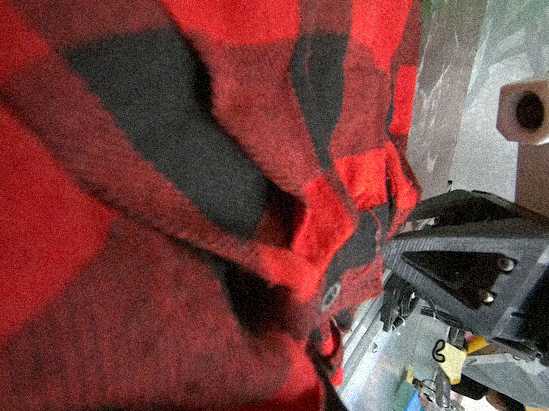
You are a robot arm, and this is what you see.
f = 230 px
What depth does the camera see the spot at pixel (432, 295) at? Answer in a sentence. I'd say 15.1 centimeters.
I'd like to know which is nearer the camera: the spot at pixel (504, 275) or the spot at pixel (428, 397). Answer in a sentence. The spot at pixel (504, 275) is the nearer one.
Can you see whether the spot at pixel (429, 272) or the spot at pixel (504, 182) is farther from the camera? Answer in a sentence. The farther one is the spot at pixel (504, 182).
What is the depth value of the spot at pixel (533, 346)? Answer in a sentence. Its depth is about 14.4 centimeters.
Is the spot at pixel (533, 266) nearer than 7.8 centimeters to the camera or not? No
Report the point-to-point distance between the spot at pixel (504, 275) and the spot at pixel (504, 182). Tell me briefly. Best guess: 51.0 centimeters.
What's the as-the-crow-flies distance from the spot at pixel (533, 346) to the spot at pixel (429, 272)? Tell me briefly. Close to 6.5 centimeters.
